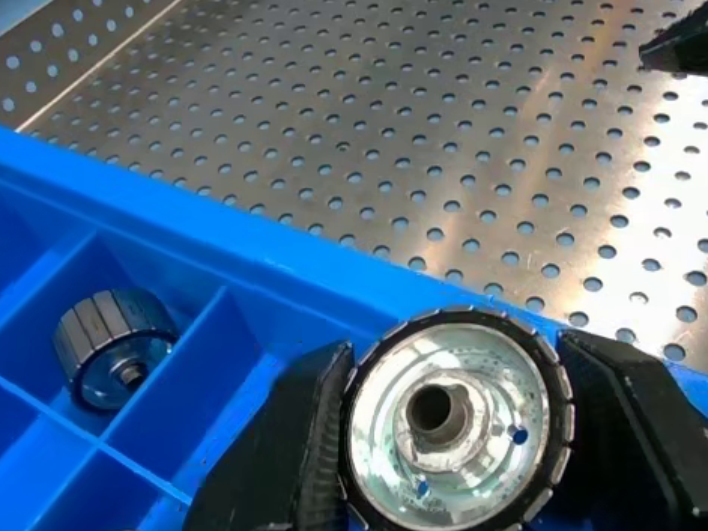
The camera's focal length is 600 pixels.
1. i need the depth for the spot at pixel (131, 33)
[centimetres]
It's roughly 37.3 cm from the lens.
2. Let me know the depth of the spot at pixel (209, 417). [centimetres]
17.7 cm, roughly.
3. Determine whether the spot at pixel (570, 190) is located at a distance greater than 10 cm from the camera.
yes
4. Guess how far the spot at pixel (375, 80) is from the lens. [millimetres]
Roughly 301 mm from the viewpoint.
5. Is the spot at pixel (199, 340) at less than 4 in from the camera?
no
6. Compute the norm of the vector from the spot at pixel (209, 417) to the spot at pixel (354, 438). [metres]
It comes to 0.100 m.
